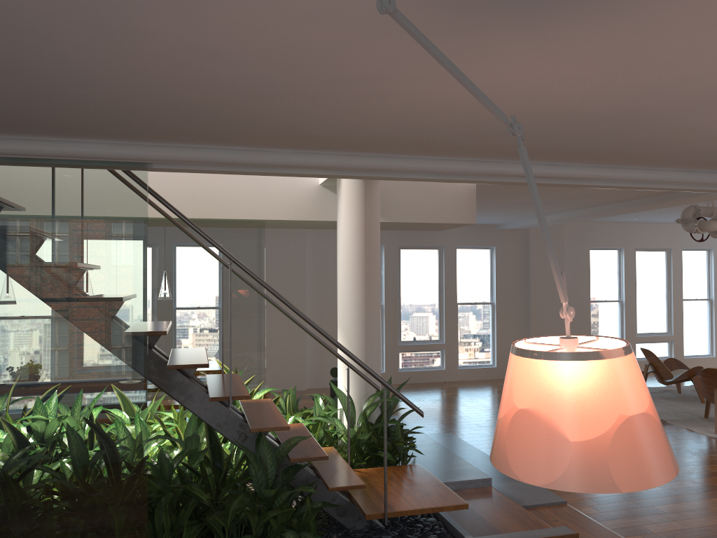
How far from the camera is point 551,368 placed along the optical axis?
3.75ft

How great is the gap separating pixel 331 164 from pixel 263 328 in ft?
8.98

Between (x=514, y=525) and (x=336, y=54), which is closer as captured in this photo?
(x=336, y=54)

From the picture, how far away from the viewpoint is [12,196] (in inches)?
103

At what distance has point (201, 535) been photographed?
3296mm

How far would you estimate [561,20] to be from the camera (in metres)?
1.42

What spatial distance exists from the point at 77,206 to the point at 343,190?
2.25 meters

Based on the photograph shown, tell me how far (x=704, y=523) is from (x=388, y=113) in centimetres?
403

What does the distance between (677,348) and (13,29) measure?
12755mm

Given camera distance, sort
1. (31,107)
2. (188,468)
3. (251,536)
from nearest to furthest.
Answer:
(31,107) < (251,536) < (188,468)

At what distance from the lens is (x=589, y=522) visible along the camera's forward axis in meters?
4.13

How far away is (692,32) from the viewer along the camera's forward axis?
1494mm

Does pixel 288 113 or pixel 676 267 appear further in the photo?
pixel 676 267

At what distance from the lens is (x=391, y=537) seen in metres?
3.40

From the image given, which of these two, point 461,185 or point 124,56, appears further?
point 461,185

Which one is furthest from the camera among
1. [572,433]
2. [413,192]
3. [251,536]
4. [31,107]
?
[413,192]

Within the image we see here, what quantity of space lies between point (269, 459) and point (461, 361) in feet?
26.6

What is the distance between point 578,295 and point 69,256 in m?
10.2

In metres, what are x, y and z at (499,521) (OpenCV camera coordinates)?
(0.84, 1.51, 3.70)

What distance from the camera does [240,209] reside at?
5.15 meters

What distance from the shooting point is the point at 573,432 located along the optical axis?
1.11 metres

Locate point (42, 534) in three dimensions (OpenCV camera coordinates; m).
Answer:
(-1.33, 1.12, 2.62)

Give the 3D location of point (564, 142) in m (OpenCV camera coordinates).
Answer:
(0.89, -0.55, 2.69)
